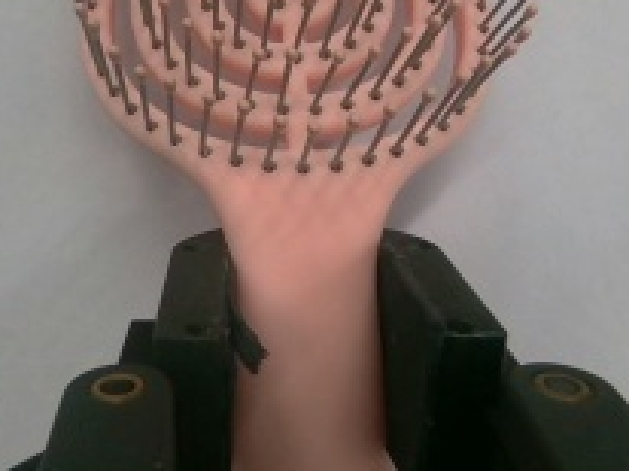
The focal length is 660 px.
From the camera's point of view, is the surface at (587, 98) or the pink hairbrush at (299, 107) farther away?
the surface at (587, 98)

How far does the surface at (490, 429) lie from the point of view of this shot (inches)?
~2.8 in

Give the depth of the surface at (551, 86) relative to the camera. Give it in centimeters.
~14.2 cm

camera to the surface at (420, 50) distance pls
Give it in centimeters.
~9.3 cm

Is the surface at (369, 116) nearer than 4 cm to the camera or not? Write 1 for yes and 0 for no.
0

